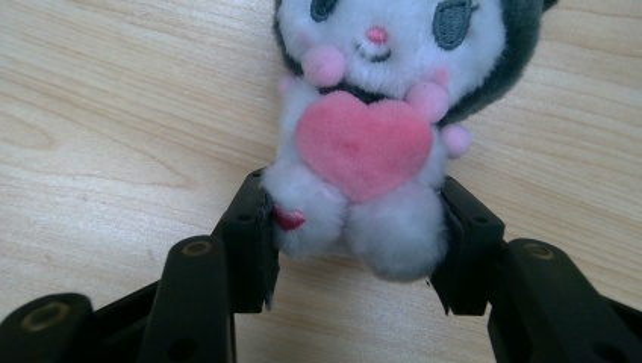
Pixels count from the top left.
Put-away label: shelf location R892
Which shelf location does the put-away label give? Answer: The label gives shelf location R892.
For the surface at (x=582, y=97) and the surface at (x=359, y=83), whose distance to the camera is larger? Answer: Of the surface at (x=582, y=97) and the surface at (x=359, y=83), the one farther from the camera is the surface at (x=582, y=97).
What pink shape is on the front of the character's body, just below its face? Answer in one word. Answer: Heart
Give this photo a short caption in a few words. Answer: Soft toy between black gripper jaws
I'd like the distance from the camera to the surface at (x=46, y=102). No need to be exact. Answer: Measured from the camera, the surface at (x=46, y=102) is 11 cm away.
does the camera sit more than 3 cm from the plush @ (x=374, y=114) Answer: yes
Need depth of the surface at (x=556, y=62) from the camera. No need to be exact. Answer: In camera coordinates, the surface at (x=556, y=62) has a depth of 13 cm.
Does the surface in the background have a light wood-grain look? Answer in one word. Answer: Yes
